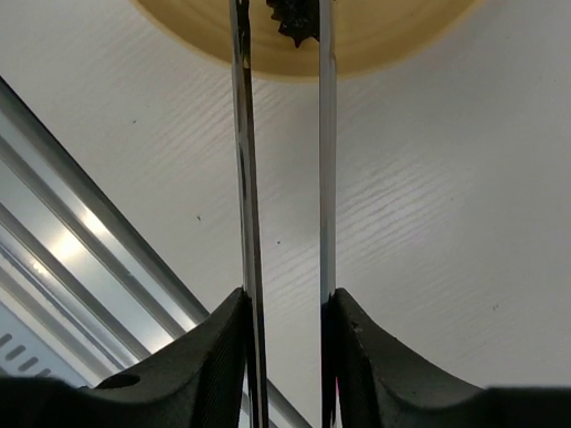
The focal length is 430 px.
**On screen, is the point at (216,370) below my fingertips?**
Yes

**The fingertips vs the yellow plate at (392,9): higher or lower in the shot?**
Lower

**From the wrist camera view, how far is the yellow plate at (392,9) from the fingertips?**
Roughly 0.141 metres

